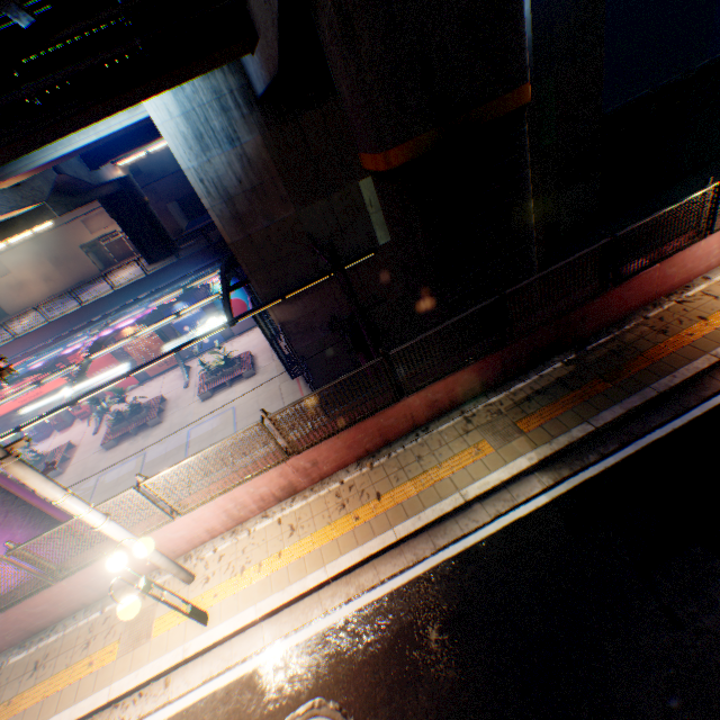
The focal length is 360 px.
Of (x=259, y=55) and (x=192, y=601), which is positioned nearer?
(x=192, y=601)

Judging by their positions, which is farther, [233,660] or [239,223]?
[239,223]

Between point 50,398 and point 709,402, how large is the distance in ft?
121

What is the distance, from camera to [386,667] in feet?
17.1

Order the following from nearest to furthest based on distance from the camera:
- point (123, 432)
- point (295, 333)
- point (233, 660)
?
point (233, 660), point (295, 333), point (123, 432)

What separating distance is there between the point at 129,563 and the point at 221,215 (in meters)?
12.5

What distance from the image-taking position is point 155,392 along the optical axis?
2756cm

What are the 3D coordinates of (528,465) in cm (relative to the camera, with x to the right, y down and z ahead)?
(305, 191, 653)

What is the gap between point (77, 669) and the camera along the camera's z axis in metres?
6.61

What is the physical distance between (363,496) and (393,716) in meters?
3.17

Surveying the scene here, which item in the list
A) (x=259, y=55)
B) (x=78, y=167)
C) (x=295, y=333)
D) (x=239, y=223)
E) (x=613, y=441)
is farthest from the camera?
(x=78, y=167)

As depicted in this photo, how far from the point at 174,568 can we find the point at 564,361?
9.04 m

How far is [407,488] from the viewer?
7.02 metres

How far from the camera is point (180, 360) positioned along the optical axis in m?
27.4

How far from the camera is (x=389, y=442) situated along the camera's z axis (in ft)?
26.1

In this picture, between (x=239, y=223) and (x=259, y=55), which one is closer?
(x=259, y=55)

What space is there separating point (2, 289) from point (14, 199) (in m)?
38.8

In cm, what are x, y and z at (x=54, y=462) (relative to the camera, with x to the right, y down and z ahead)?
(-996, 336, 1173)

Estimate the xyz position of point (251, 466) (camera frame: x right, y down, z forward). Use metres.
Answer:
(-2.28, 2.23, 7.55)

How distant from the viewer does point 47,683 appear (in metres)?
6.61

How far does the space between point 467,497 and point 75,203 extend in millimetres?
25958

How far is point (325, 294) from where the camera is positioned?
698 inches

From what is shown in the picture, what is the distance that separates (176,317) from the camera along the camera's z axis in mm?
17516
